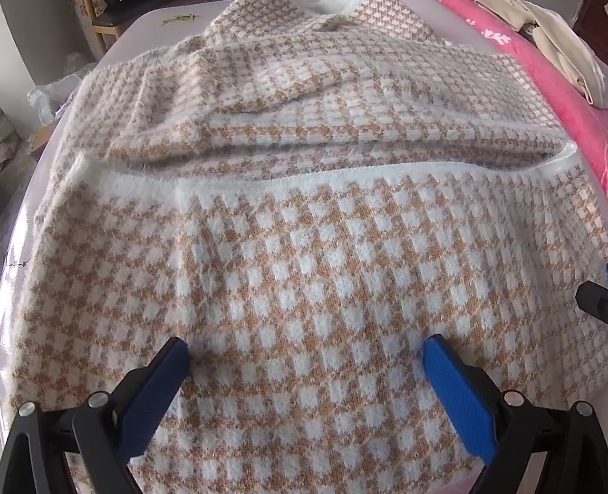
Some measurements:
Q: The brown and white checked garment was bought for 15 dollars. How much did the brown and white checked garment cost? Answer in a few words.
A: 15 dollars
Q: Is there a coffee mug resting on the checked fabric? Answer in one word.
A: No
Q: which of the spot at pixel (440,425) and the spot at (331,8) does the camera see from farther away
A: The spot at (331,8).
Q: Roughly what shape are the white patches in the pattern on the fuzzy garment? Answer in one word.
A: Square
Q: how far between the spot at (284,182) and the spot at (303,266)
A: 4.7 cm.
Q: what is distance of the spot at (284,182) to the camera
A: 14.3 cm.
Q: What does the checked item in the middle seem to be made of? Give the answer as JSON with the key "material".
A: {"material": "fuzzy knit fabric"}
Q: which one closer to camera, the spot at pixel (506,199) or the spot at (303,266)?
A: The spot at (303,266).
